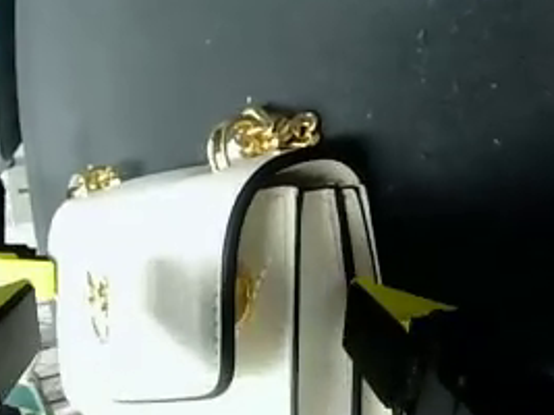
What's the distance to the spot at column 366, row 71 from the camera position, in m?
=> 0.119 meters from the camera.
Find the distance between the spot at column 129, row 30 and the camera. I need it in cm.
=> Roughly 23.6 centimeters.
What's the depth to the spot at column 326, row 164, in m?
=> About 0.117 meters from the camera.
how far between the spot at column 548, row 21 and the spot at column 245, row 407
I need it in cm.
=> ~11.8 centimeters
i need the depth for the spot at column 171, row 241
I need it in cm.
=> 12.1 centimeters, roughly.
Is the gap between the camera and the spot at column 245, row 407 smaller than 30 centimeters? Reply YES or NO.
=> YES
